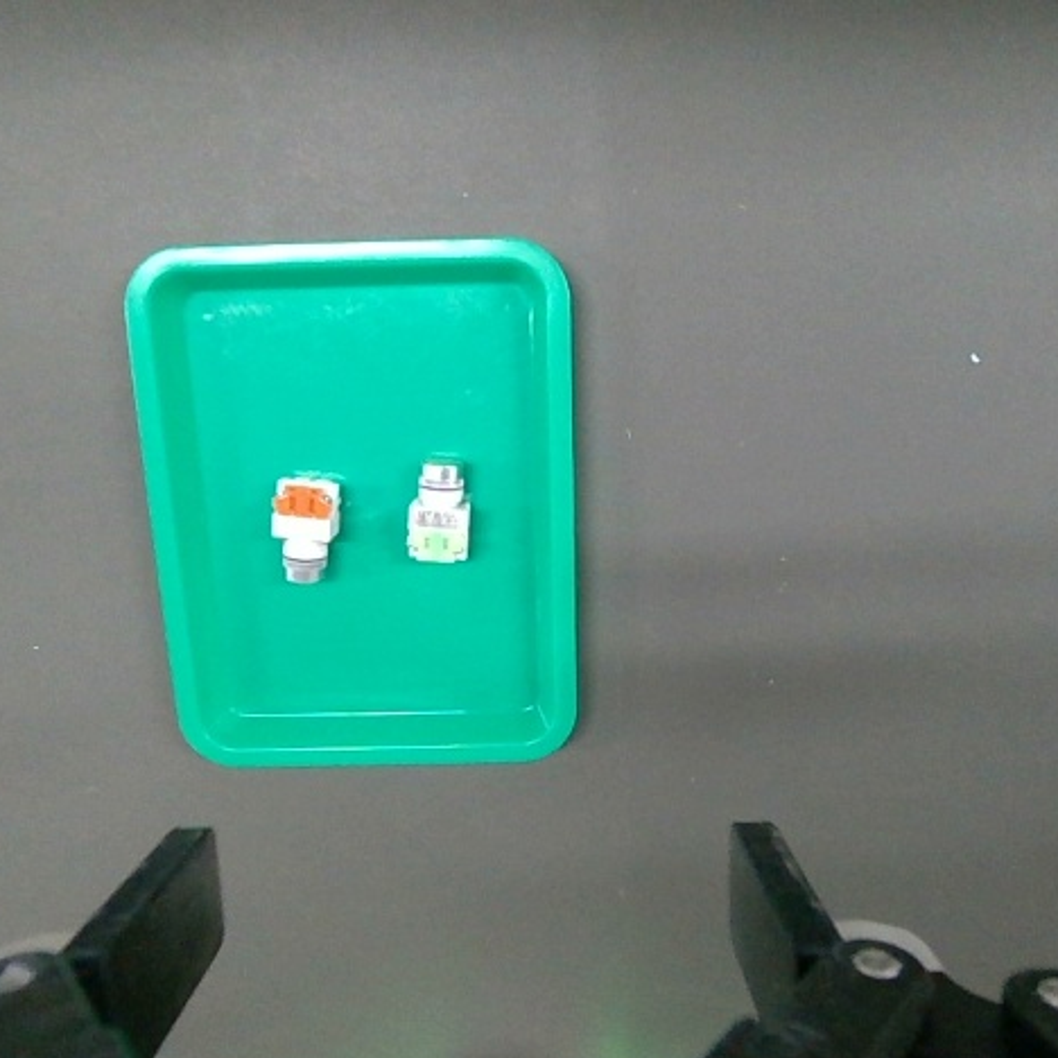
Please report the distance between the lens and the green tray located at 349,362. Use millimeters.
About 549 mm.
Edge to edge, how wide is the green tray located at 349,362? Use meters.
Around 0.264 m across.
